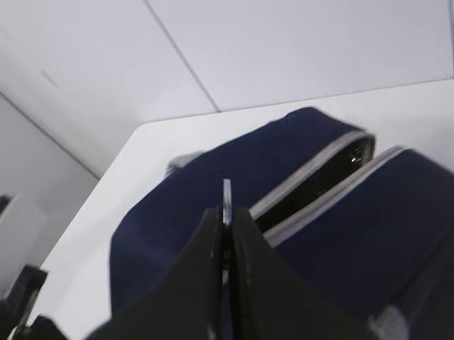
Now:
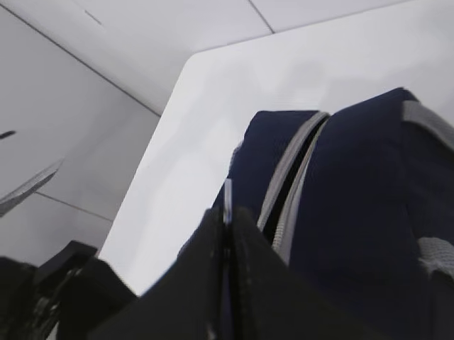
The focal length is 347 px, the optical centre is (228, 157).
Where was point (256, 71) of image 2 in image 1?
[198, 144]
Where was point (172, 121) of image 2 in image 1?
[110, 185]
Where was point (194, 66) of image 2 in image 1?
[141, 135]
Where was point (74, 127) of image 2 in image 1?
[6, 184]
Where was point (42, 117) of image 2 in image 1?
out of view
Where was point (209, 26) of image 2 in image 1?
[159, 99]
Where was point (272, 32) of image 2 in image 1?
[218, 111]
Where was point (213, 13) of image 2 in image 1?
[164, 89]
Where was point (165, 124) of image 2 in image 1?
[102, 187]
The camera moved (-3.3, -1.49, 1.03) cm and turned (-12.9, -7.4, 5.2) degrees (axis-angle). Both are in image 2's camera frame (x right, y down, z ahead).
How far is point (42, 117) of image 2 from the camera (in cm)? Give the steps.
In image 1: out of view, so can't triangulate
Depth ≈ 100.9 cm
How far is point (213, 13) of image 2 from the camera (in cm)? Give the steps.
In image 1: (164, 89)
Lens distortion: small
With the camera's turn undone = (164, 89) rotated by (12.9, 7.4, -5.2) degrees = (197, 9)
Parallax in x = 197 − 213 = -16 px
Pixels from centre = 197 − 228 = -31 px
Depth = (focal length × move right − pixels from centre × move ahead) ÷ parallax = (347 × (-3.3) − (-31) × 1.03) ÷ (-16) = (-1145.1 − (-31.93)) ÷ (-16) = -1113.17 ÷ (-16) = 69.6 cm
